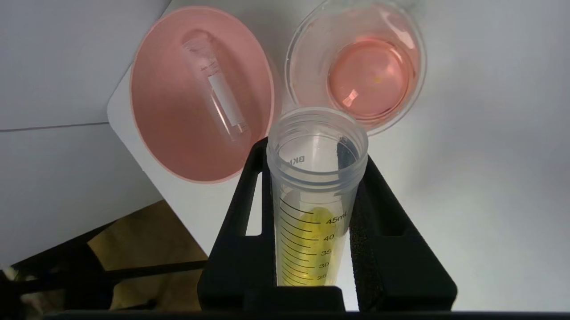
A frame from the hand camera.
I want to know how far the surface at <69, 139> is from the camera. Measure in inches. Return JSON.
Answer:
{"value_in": 15.3}
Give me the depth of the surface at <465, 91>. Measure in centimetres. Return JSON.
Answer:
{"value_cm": 23.7}
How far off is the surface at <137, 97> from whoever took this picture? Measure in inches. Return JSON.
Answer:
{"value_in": 10.7}
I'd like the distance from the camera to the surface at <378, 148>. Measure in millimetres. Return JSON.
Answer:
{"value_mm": 272}
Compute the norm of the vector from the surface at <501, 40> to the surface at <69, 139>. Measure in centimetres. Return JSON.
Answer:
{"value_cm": 49.4}
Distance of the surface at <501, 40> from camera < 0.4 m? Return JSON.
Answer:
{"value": true}
